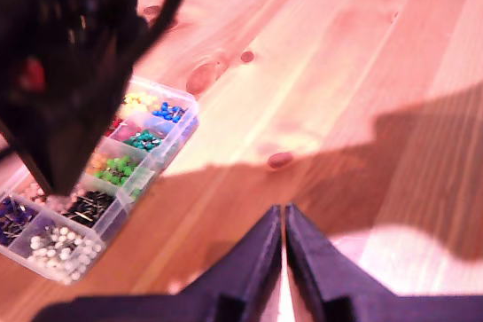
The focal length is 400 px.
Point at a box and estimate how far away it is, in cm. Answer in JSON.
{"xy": [53, 235], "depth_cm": 20.4}
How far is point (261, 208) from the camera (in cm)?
22.2
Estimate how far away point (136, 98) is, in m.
0.267
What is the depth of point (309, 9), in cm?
34.8
